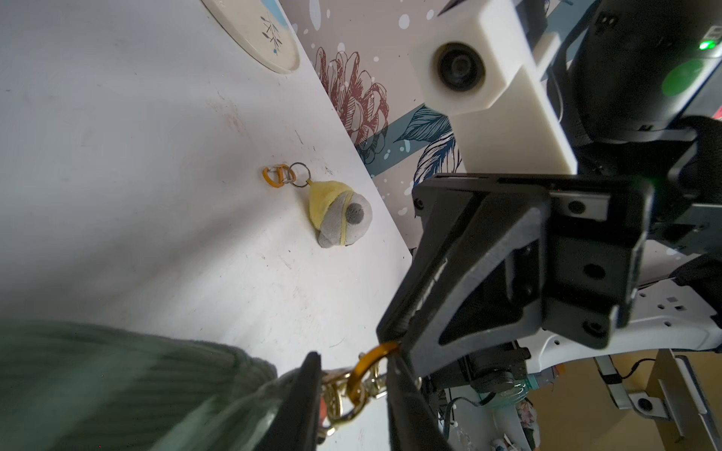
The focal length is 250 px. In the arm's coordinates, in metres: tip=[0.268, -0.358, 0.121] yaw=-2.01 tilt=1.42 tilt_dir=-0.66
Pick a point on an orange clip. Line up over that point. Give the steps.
Orange clip: at (371, 361)
Where the gripper would land: (328, 372)
Gap right in the image ≈ 0.010 m
Gap up in the image ≈ 0.004 m
Image right, in the arm's axes = (cos(yaw), sin(yaw)) = (cos(-2.01), sin(-2.01)) = (-0.425, -0.905)
Image up, in the arm's axes = (-sin(yaw), cos(yaw)) = (0.905, -0.425)
Move = gap right * image right + gap up * image up = 0.010 * (-0.425, -0.905) + 0.004 * (0.905, -0.425) = (-0.001, -0.011) m
Target = tip + move = (0.268, -0.358) + (-0.001, -0.011) = (0.267, -0.369) m
Distance to move = sqrt((-0.001)^2 + (-0.011)^2) = 0.011 m
Lined up before the move (within 0.02 m)? 0.011 < 0.02, so yes
